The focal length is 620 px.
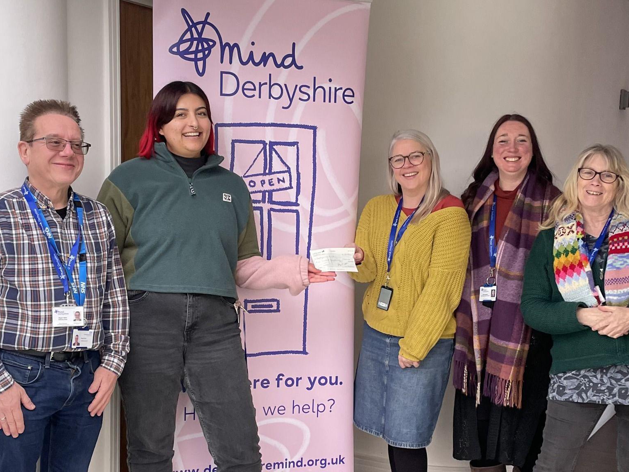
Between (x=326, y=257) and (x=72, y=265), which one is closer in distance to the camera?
(x=72, y=265)

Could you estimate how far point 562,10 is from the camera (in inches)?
129

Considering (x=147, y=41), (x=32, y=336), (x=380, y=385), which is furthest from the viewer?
(x=147, y=41)

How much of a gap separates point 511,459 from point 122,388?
1517 millimetres

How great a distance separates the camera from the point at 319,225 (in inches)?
99.6

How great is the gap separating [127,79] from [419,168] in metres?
1.48

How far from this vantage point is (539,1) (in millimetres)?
3164

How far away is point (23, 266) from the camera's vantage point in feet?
5.59

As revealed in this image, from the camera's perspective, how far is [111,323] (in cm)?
189

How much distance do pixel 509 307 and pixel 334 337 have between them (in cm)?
71

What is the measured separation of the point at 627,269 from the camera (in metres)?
2.03

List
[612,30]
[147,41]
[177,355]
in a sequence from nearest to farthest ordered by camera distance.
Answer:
[177,355]
[147,41]
[612,30]

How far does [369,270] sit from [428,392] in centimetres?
52

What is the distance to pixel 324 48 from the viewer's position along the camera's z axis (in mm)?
2498

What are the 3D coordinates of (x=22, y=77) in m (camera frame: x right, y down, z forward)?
(-0.93, -0.51, 2.03)

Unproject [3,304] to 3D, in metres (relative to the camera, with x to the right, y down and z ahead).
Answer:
(-0.82, 0.18, 1.68)

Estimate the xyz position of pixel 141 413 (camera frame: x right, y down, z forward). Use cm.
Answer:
(-56, 57, 203)

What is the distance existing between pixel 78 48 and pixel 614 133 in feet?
11.1

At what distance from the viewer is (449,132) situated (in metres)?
3.18

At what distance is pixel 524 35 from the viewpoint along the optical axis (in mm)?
3149

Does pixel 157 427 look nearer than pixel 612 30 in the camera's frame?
Yes

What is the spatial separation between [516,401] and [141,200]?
5.13 ft

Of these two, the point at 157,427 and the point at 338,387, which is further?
the point at 338,387
